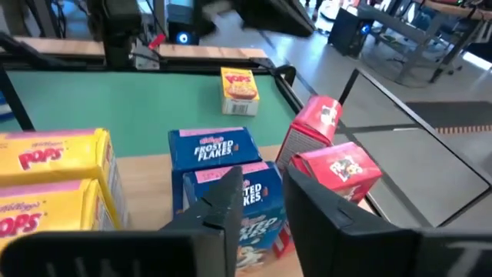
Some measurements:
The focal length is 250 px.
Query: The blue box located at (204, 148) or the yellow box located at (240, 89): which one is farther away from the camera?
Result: The yellow box
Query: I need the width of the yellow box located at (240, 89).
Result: 7.4 centimeters
